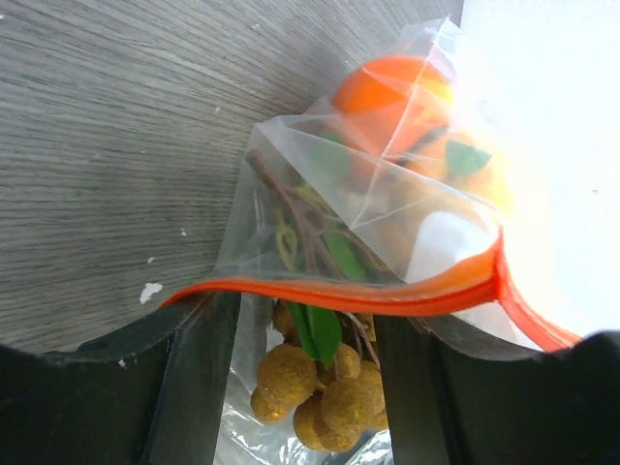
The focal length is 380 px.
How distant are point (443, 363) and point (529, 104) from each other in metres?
0.627

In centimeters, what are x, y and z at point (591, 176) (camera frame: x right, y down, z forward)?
(40.3, -8.2, 53.9)

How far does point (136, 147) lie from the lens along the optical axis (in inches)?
5.29

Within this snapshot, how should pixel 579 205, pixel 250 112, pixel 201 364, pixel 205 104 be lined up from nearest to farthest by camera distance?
1. pixel 201 364
2. pixel 205 104
3. pixel 250 112
4. pixel 579 205

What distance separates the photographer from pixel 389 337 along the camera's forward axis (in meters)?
0.116

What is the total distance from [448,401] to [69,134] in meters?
0.125

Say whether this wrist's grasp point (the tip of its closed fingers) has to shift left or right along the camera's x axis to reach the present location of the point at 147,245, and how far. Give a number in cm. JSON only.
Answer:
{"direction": "left", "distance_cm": 6.0}

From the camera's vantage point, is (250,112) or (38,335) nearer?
(38,335)

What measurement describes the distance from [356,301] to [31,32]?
0.116m

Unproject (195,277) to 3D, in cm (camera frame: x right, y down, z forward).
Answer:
(-5.1, 1.9, 16.9)

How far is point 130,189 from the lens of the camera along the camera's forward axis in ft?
0.442

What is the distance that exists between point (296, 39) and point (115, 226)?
14.4cm

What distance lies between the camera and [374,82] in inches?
7.90

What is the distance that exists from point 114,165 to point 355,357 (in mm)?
129

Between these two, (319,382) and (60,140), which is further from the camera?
(319,382)

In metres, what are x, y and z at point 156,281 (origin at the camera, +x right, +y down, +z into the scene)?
(-0.061, 0.019, 0.151)

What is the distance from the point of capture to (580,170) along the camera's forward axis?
0.544m

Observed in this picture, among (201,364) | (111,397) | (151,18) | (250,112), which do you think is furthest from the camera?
(250,112)

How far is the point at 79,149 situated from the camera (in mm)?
118

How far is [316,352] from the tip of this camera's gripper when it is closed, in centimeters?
4.2

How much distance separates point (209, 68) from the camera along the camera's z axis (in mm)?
158

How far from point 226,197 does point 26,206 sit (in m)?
0.083

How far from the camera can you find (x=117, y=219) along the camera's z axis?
13.2 cm

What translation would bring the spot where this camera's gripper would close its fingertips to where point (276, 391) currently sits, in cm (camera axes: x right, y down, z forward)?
(-1.3, 5.5, 2.2)

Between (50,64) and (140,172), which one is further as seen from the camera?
(140,172)

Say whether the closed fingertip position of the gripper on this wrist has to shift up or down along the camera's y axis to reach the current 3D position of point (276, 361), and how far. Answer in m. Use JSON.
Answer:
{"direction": "down", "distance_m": 0.043}

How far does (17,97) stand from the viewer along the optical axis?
0.102 metres
